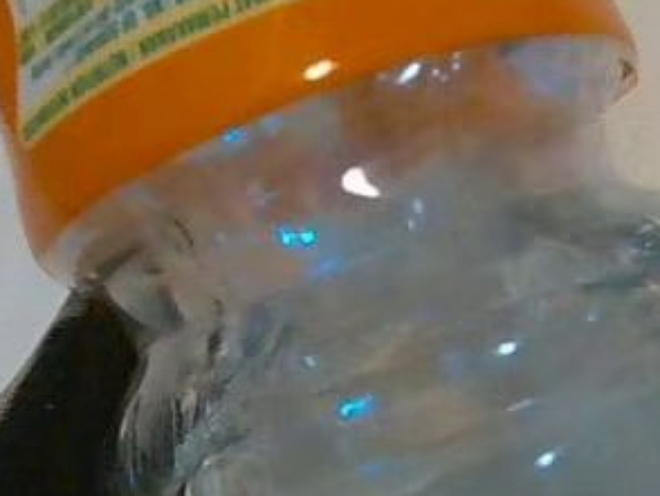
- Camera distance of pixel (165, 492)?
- Pixel (165, 492) sits about 7.6 cm away.
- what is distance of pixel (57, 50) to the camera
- It's about 7.1 cm away.
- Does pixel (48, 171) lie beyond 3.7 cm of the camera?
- Yes
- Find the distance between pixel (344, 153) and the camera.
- Looks like 6.7 cm.
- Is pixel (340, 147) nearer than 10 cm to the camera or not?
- Yes
